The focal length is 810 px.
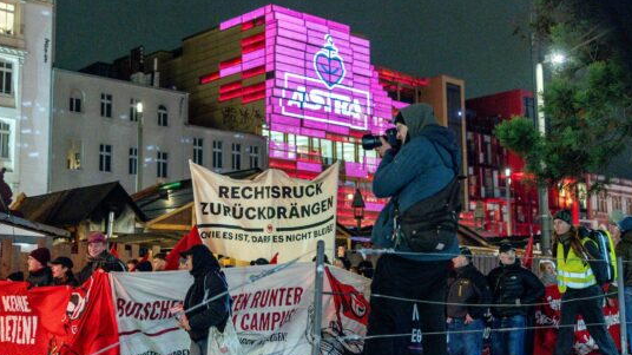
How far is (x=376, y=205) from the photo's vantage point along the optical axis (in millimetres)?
67363

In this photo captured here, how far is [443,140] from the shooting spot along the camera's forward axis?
5758mm

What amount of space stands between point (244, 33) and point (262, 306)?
5780cm

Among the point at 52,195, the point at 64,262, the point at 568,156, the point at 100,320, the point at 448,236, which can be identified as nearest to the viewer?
the point at 448,236

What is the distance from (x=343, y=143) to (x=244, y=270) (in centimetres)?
5908

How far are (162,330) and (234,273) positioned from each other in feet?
3.53

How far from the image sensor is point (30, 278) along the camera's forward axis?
10046mm

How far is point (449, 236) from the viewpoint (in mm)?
5674

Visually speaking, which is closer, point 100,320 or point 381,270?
point 381,270

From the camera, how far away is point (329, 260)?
11.1 metres

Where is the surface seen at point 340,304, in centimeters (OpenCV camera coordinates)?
(29, 153, 973)

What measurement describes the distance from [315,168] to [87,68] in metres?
20.2

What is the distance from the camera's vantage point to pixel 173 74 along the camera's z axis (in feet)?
238

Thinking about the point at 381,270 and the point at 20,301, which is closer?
the point at 381,270

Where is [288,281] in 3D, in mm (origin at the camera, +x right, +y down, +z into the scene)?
(-324, 1212, 9474)

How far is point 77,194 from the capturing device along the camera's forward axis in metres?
24.1

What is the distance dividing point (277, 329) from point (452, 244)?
4.13m

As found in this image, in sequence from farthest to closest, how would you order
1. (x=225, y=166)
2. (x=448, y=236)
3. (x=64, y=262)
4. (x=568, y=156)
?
(x=225, y=166)
(x=568, y=156)
(x=64, y=262)
(x=448, y=236)

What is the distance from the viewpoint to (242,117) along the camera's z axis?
6334 centimetres

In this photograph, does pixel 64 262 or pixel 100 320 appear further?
pixel 64 262

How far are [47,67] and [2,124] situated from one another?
4.20 meters

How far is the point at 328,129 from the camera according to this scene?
66.2m

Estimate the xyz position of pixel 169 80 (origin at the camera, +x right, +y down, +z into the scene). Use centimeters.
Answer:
(-1326, -874, 7304)
